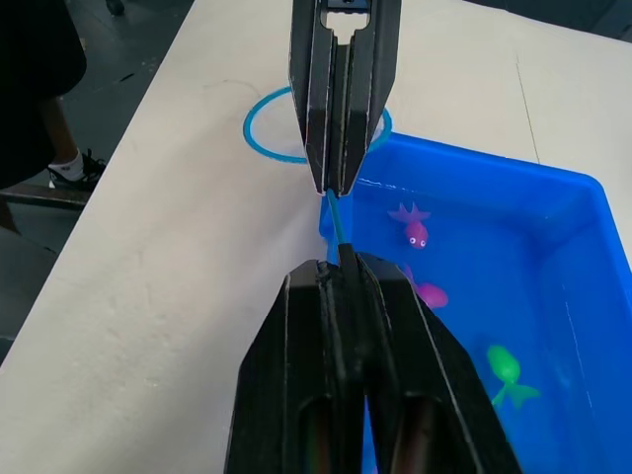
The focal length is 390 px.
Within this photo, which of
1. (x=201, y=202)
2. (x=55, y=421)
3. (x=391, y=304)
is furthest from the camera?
(x=201, y=202)

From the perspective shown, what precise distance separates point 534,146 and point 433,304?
249 millimetres

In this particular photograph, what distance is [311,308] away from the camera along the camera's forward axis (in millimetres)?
70

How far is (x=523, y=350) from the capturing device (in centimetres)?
25.4

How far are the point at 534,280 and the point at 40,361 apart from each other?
32.6cm

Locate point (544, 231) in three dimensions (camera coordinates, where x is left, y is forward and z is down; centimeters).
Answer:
(-17.4, 29.1, -0.2)

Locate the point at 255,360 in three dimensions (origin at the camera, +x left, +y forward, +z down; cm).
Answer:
(1.0, 6.4, 2.1)

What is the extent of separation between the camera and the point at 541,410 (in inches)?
9.11

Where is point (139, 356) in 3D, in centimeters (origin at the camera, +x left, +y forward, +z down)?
(10.5, 22.7, 7.3)

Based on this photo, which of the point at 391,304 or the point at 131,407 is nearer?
the point at 391,304

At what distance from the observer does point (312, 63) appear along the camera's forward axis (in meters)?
0.115

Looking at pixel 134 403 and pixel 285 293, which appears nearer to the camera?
pixel 285 293

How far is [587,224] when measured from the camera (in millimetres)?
257

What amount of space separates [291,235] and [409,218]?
8.7 cm

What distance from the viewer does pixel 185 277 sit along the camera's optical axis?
0.837 ft

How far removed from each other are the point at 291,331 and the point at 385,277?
22 millimetres

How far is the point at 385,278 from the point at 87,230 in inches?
9.71

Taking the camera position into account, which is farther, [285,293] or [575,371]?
[575,371]

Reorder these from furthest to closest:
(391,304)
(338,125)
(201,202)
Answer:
(201,202) → (338,125) → (391,304)

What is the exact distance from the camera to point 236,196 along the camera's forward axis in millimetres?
292

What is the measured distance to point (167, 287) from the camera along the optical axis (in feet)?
0.821

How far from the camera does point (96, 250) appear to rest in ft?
0.827

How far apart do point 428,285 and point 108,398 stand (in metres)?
0.202
